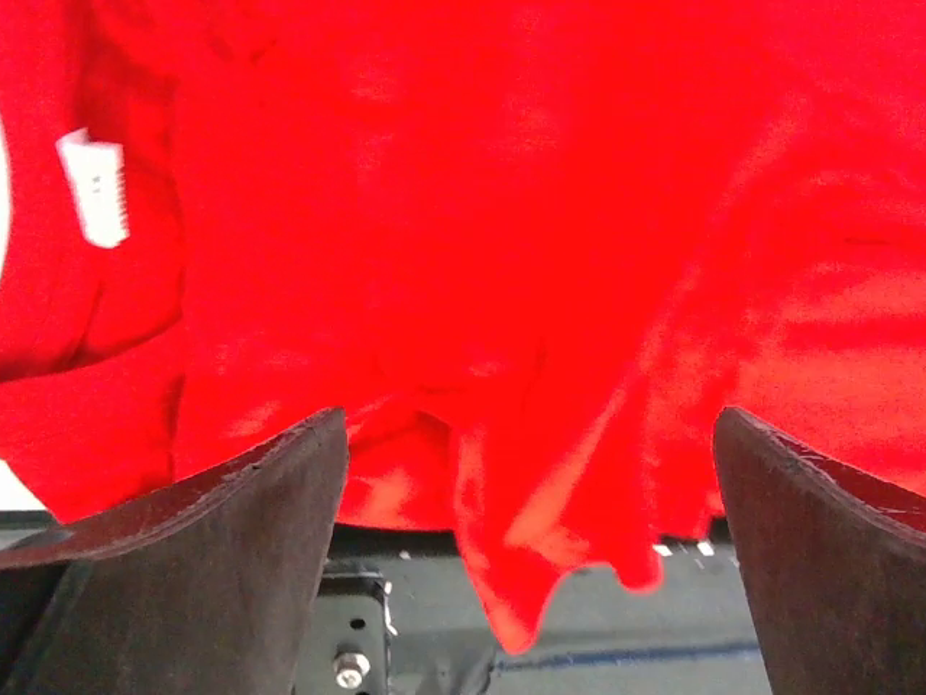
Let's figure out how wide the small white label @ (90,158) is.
0.013 meters

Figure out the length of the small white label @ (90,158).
0.032 meters

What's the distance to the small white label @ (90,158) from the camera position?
0.161 meters

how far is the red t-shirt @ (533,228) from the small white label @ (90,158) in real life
0.122 meters

